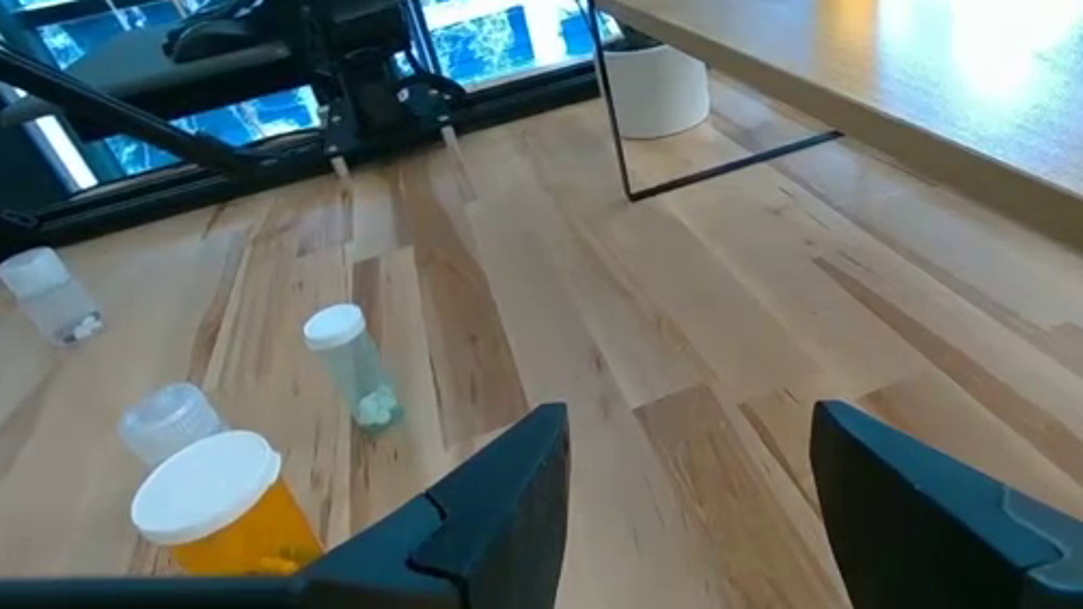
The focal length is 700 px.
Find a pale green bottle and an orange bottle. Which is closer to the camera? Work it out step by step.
Pale green bottle: pixel (352, 363), depth ≈ 32.1 cm
Orange bottle: pixel (212, 499), depth ≈ 23.0 cm
Depths: 23.0 < 32.1
Answer: orange bottle
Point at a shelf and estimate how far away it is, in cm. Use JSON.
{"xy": [1010, 50], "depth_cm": 21.4}
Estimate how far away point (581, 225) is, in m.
0.493
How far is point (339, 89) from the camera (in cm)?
66.2
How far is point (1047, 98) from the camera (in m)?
0.182
